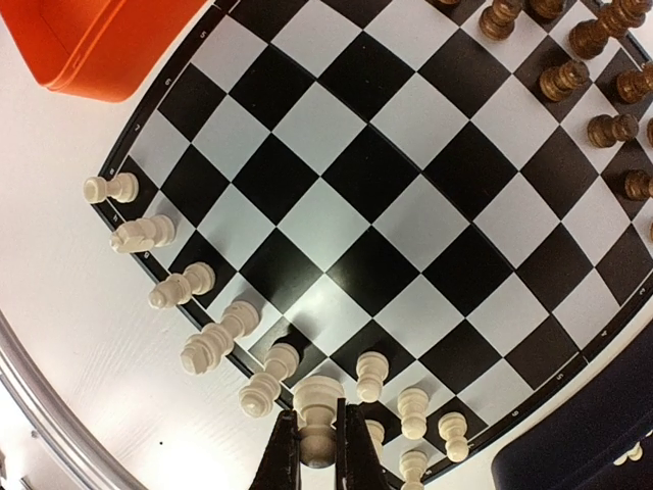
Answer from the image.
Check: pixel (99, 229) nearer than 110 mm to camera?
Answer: Nope
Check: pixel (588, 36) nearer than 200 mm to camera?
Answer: Yep
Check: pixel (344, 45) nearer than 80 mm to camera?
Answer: Nope
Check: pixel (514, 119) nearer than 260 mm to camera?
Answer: Yep
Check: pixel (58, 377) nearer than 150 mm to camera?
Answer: Nope
